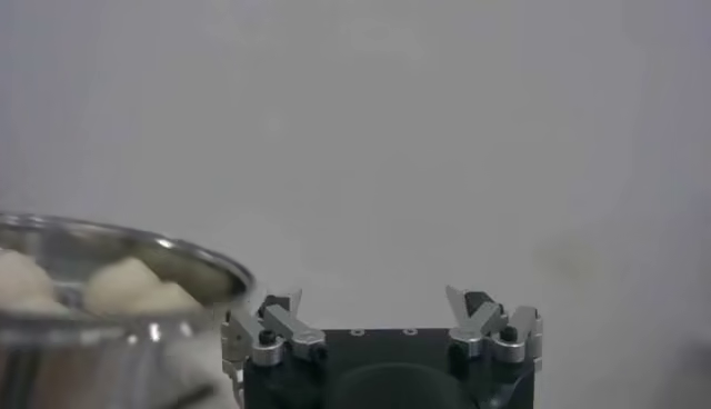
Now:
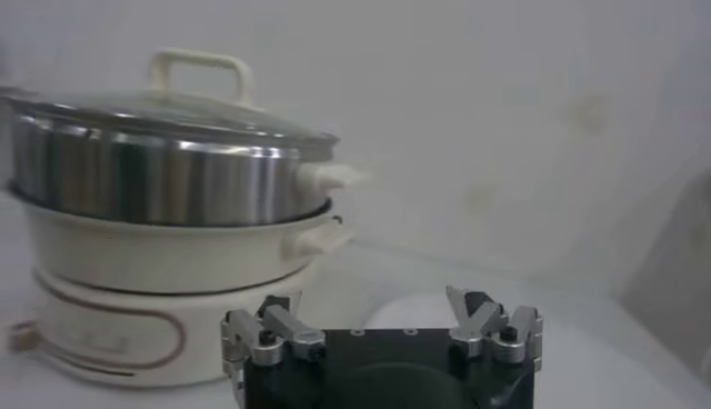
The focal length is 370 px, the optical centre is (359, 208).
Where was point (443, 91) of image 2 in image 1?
[412, 217]
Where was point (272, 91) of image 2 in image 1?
[233, 197]
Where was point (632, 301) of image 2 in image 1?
out of view
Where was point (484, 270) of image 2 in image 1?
out of view
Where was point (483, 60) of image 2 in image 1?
[455, 189]
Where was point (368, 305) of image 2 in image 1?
out of view
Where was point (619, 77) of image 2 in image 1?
[598, 220]
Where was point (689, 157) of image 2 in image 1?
[682, 315]
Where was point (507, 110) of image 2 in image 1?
[479, 243]
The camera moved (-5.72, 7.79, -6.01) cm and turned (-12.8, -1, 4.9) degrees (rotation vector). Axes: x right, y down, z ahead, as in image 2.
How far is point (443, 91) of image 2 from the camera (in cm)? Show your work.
Same point in image 1: (412, 217)
Lens distortion: small
Without the rotation = (412, 217) rotated by (12.8, 1, -4.9) degrees = (417, 128)
Parallax in y = 128 - 91 = 37 px
Pixels from centre = 128 - 208 = -80 px
Depth = (focal length * move down - pixels from centre * move ahead) / parallax = (370 * 7.79 - (-80) * (-6.01)) / 37 = (2882.3 - 480.8) / 37 = 2401.5 / 37 = 64.9 cm
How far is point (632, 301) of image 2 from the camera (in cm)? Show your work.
Same point in image 1: out of view, so can't triangulate
Estimated depth ~ 65.2 cm
